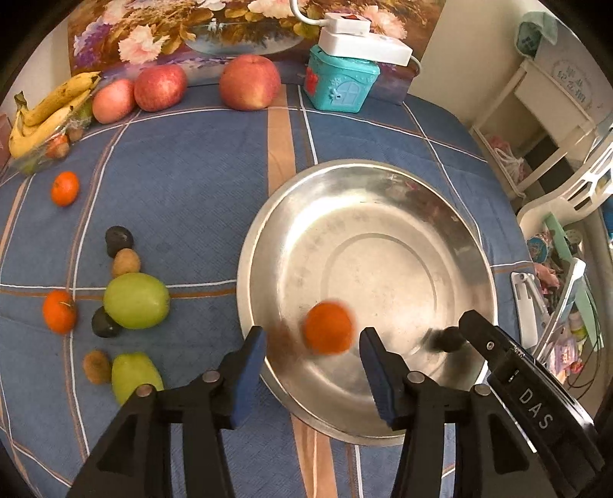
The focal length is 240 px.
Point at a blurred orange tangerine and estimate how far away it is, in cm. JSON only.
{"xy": [328, 326], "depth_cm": 14.6}
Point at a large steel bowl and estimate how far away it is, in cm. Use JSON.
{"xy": [383, 215], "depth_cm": 21.2}
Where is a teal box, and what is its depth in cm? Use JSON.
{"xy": [339, 82], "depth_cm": 21.6}
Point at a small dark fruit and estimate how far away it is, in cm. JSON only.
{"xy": [446, 340], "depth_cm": 16.9}
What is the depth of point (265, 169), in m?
0.195
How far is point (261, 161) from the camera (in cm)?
19.7
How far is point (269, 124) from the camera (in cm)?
22.1
